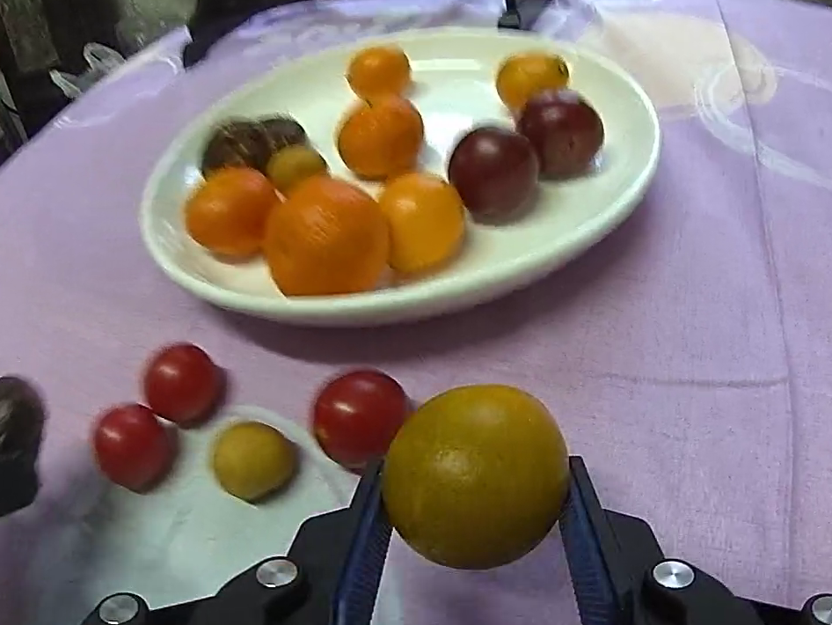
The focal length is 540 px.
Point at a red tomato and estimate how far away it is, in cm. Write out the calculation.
Location: (359, 412)
Opposite edges: (330, 457), (382, 372)
Size in pixels = √((382 − 330)² + (457 − 372)²) = 100 px
True size ≈ 3.1 cm
Depth = focal length × true size / size in pixels = 540 × 3.1 / 100 = 16.7 cm
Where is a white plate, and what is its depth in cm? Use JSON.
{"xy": [452, 62], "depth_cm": 32.2}
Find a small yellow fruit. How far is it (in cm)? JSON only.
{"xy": [251, 459], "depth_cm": 15.7}
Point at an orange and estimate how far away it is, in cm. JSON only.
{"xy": [330, 238], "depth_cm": 17.0}
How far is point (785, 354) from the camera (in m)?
0.181
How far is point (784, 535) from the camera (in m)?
0.141
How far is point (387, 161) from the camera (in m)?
0.247
